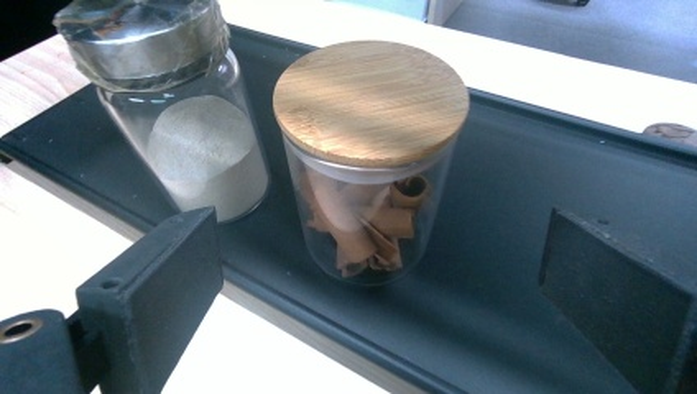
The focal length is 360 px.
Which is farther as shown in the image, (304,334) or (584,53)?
(584,53)

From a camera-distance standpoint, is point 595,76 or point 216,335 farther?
point 595,76

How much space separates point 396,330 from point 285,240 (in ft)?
0.24

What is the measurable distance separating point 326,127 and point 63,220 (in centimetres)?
20.3

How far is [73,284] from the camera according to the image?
19.2 centimetres

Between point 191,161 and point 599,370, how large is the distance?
197 millimetres

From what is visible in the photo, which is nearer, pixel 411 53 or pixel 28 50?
pixel 411 53

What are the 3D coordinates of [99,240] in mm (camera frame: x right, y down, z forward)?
(-146, 26, 209)

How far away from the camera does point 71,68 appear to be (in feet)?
1.07

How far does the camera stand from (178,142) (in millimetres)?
152

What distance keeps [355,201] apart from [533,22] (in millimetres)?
1696

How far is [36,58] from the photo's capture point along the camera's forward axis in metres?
0.34

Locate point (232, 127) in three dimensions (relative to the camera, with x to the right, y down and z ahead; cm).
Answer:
(-5.2, -3.1, 16.1)

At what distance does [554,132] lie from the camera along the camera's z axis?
0.23 meters

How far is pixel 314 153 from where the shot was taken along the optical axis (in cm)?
11.1

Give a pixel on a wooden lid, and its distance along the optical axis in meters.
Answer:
[370,156], 0.106 meters

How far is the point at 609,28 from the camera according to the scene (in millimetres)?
1412

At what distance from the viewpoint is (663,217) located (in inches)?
7.58
